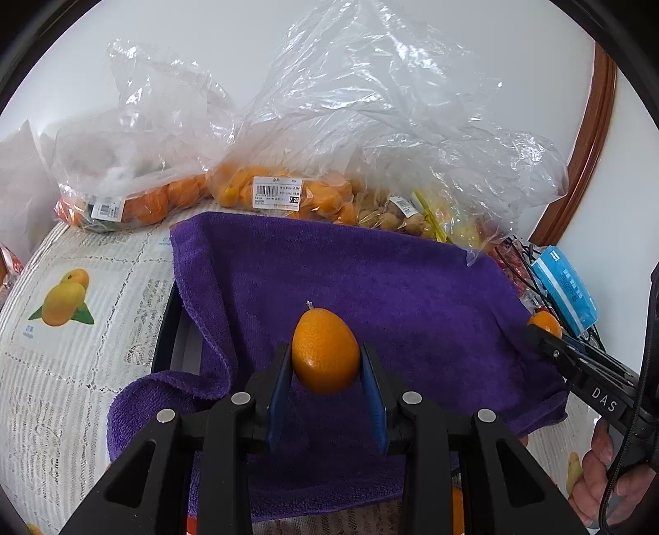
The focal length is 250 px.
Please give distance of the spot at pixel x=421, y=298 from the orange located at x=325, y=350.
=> 162 mm.
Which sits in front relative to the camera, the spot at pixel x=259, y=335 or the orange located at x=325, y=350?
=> The orange located at x=325, y=350.
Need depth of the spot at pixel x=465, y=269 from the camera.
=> 265 mm.
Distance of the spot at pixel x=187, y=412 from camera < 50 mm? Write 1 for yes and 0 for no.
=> 0
